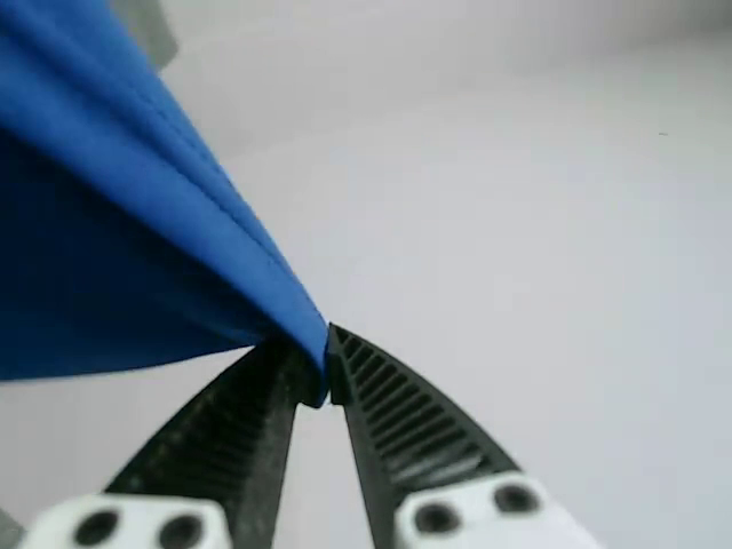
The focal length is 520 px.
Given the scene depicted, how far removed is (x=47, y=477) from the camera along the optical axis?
0.679m

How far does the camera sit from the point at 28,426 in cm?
75.4

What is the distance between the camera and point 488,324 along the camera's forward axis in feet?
1.780

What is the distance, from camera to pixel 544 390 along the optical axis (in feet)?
1.561
